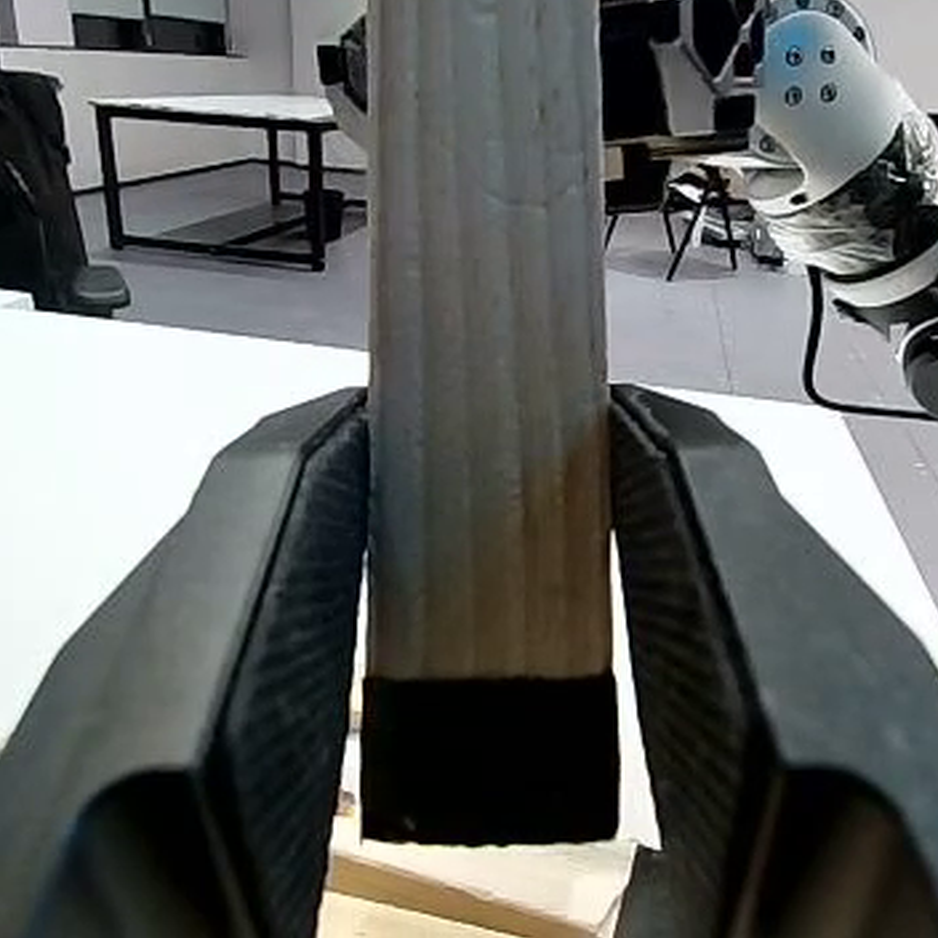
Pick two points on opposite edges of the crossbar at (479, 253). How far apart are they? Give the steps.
Real span ≈ 2.7 cm
Opposite edges: (371, 253), (603, 253)
Apparent span = 603 − 371 = 232 px
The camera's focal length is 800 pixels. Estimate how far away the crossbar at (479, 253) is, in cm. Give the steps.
Distance = focal length × real span ÷ apparent span = 800 × 2.7 ÷ 232 = 9.3 cm
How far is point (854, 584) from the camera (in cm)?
6.1
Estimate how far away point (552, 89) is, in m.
0.09
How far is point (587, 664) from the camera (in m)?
0.09
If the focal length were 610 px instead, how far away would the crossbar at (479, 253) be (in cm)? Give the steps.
Distance = focal length × real span ÷ apparent span = 610 × 2.7 ÷ 232 = 7.1 cm
